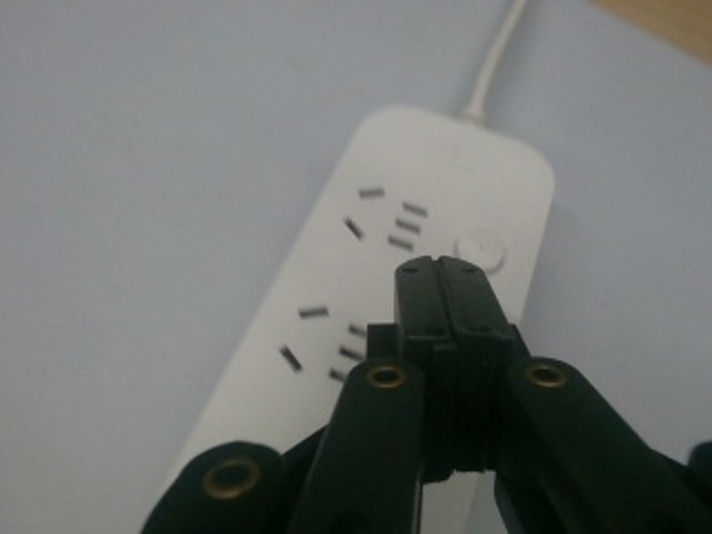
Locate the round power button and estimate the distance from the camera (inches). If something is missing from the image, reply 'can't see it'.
(479, 245), 5.4 inches
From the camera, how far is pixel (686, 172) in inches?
7.5 inches from the camera.
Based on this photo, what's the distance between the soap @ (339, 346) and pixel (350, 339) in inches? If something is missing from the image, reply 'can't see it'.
can't see it
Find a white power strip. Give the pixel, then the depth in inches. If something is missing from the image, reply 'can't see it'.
(379, 256), 5.4 inches
